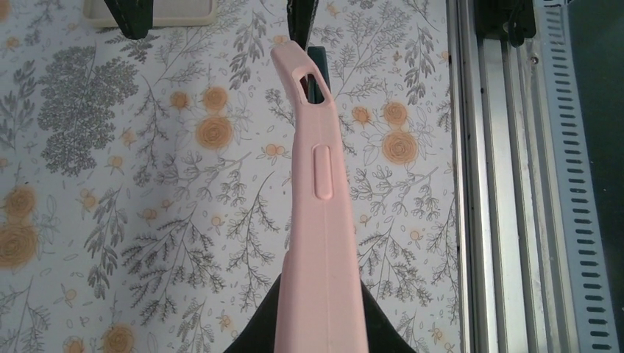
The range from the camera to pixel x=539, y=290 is 32 centimeters.
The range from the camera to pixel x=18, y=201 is 32 centimeters.
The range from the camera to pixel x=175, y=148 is 34 centimeters.
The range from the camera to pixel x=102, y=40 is 37 centimeters.
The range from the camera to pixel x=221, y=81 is 36 centimeters.
